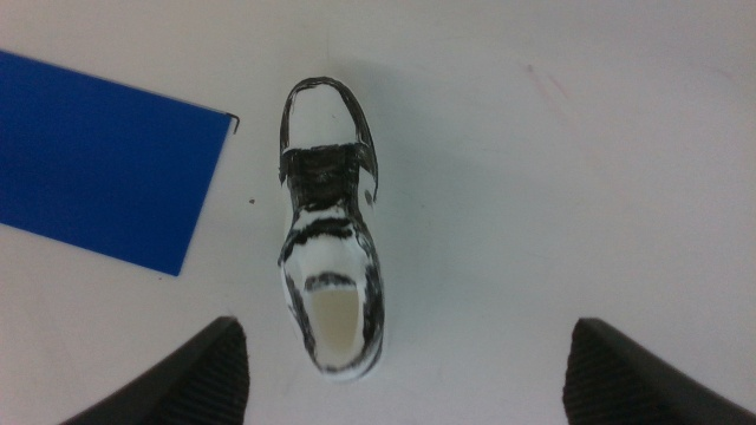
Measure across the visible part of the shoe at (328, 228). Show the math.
Actual size ~ 4.0 cm
Edges: (286, 231), (371, 227)
Size in pixels = sqrt((371 - 286)**2 + (231 - 227)**2) = 85 px
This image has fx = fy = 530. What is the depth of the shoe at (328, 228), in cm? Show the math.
Distance = focal length * actual size / size in pixels = 530 * 4.0 / 85 = 24.9 cm
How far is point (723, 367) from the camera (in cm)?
30.5
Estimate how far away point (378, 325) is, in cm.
25.1
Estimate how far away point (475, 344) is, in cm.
30.9
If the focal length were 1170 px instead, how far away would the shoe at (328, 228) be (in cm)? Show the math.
Distance = focal length * actual size / size in pixels = 1170 * 4.0 / 85 = 55.1 cm
